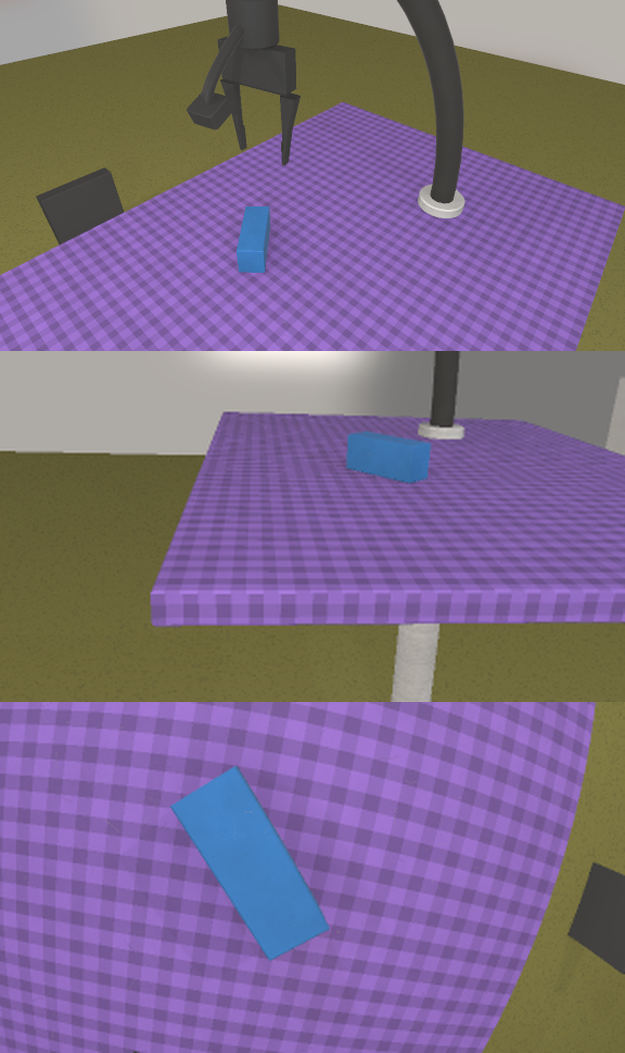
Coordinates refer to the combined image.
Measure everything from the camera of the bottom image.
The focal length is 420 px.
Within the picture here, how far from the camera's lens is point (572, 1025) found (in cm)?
166.7

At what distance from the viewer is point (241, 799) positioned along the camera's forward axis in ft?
0.738

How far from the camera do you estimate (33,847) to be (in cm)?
25.8

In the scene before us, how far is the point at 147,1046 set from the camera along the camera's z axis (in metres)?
0.316

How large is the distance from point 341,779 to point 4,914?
27.9cm

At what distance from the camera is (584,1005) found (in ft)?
5.398

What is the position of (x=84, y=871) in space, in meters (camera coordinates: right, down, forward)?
(-0.163, -0.007, 0.269)

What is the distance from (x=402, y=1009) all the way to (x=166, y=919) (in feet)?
0.685

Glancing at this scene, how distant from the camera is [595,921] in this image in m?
1.364

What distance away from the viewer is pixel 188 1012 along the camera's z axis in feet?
1.025

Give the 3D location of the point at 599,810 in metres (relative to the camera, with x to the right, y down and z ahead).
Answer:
(1.137, -0.285, 1.378)

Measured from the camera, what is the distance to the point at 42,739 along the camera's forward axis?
239mm
